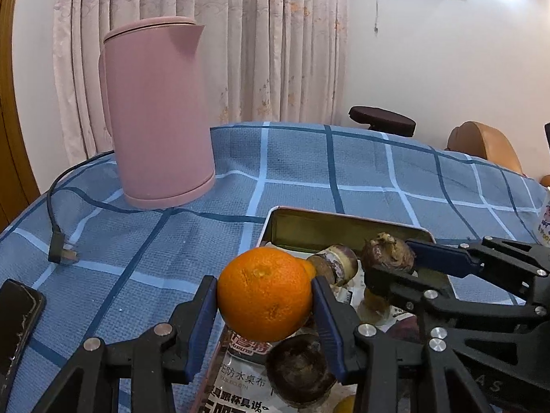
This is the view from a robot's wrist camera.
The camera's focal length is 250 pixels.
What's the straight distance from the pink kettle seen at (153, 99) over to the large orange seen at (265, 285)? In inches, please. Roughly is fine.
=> 9 in.
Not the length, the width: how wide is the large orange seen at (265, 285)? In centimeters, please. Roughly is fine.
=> 4 cm.
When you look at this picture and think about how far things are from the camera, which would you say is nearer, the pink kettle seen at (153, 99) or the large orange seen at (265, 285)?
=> The large orange.
